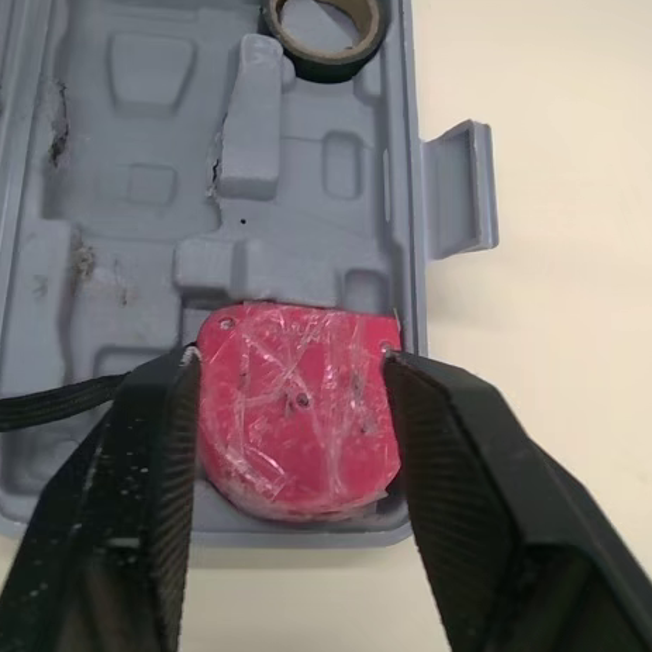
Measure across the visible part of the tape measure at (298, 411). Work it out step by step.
True size ≈ 5.7 cm
Endpoints: (298, 306), (298, 521)
Size in pixels = 521 - 306 = 215 px
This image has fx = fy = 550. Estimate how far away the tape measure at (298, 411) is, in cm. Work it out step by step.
Depth = focal length × true size / size in pixels = 550 × 5.7 / 215 = 14.6 cm
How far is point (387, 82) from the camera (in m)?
0.181
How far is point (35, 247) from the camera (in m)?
0.155
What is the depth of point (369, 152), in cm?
18.1
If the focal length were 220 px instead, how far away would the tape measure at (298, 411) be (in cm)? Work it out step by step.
Depth = focal length × true size / size in pixels = 220 × 5.7 / 215 = 5.8 cm
